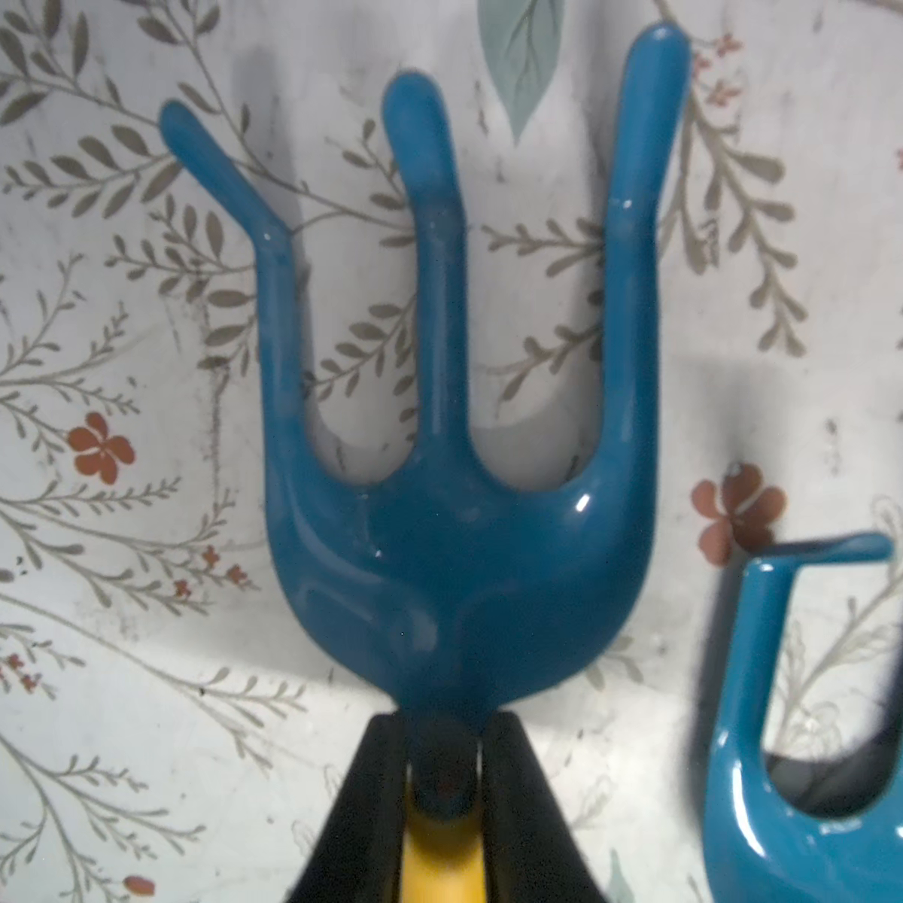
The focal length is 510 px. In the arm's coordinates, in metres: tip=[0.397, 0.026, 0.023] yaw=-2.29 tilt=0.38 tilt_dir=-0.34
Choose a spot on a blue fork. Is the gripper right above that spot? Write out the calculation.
Blue fork: pixel (451, 562)
Where the gripper would land: (437, 737)
Offset right in the picture ≈ 0.003 m
Offset up in the picture ≈ 0.030 m
Picture right, in the arm's axes = (cos(yaw), sin(yaw)) = (cos(-2.29), sin(-2.29)) = (-0.659, -0.752)
Picture up, in the arm's axes = (-sin(yaw), cos(yaw)) = (0.752, -0.659)
Move = offset right × picture right + offset up × picture up = 0.003 × (-0.659, -0.752) + 0.030 × (0.752, -0.659) = (0.021, -0.022) m
New position = tip + move = (0.397, 0.026) + (0.021, -0.022) = (0.418, 0.004) m
Length of the move = √(0.021² + (-0.022)²) = 0.030 m
Lined up (within 0.02 m)? 0.030 ≥ 0.02, so no
